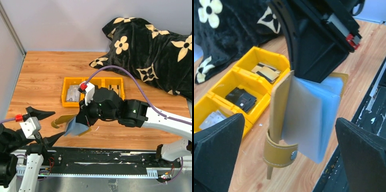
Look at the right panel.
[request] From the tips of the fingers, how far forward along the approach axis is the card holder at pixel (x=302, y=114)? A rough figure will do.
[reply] Close to 0.04m.
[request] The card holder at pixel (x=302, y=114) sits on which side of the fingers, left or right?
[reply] Easy: right.
